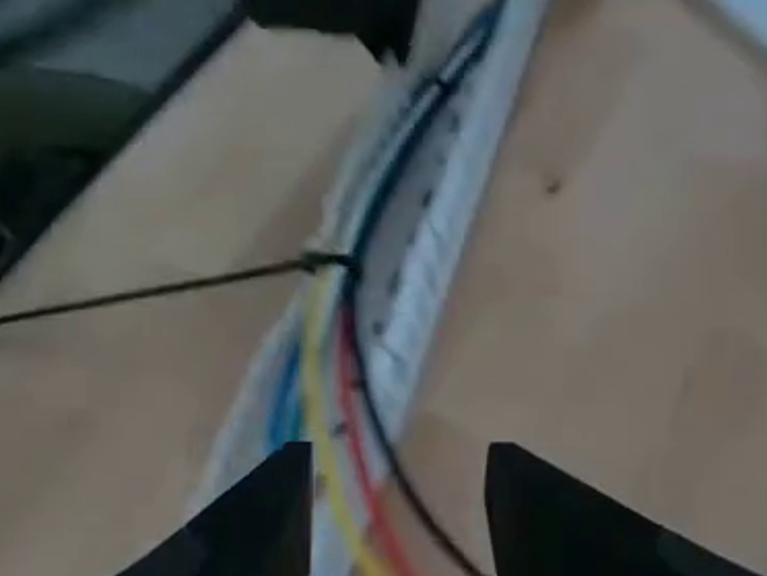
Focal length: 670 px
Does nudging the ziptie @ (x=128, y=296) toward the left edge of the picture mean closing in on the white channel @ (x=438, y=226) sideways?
no
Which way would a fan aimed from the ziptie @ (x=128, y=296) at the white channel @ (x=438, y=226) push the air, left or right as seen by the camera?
right
